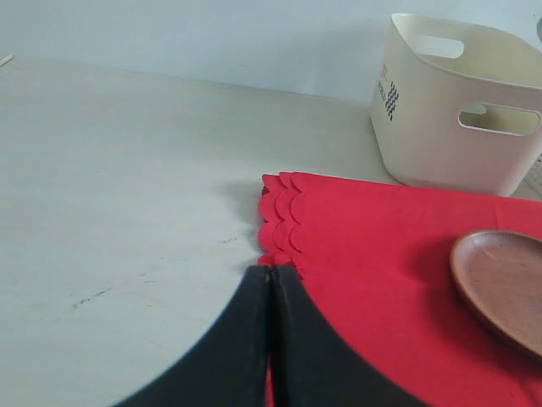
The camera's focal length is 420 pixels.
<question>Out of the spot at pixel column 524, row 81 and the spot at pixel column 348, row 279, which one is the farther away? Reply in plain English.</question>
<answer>The spot at pixel column 524, row 81 is further away.</answer>
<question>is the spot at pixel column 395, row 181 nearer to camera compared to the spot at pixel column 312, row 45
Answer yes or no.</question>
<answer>Yes</answer>
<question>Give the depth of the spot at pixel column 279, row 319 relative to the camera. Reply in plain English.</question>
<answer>Maybe 9.0 centimetres.</answer>
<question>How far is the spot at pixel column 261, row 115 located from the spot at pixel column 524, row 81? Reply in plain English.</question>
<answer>Best guess: 32.7 centimetres.</answer>
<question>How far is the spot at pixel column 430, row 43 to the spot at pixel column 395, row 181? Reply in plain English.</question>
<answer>25.5 centimetres</answer>
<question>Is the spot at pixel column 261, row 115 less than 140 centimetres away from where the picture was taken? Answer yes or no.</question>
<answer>Yes</answer>
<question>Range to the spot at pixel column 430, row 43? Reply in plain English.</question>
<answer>About 61.3 centimetres from the camera.</answer>
